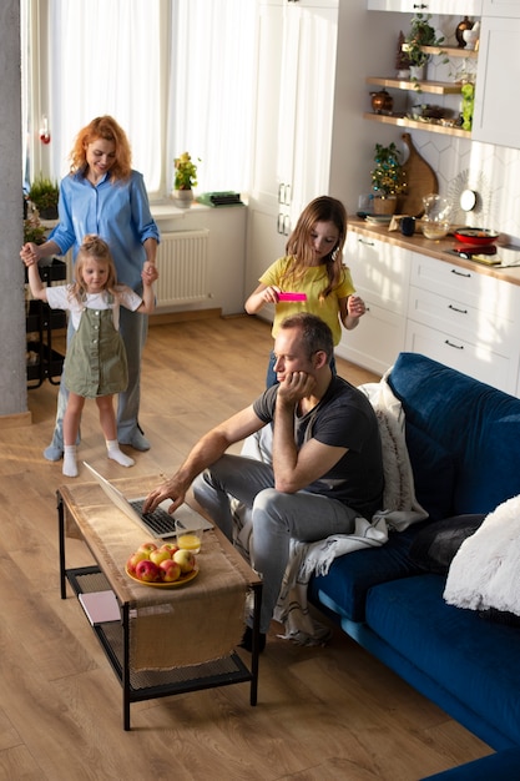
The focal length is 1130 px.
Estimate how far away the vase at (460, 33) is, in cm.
643.2
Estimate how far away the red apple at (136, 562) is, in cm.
337.9
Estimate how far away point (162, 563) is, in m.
3.35
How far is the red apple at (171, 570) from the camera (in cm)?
331.4
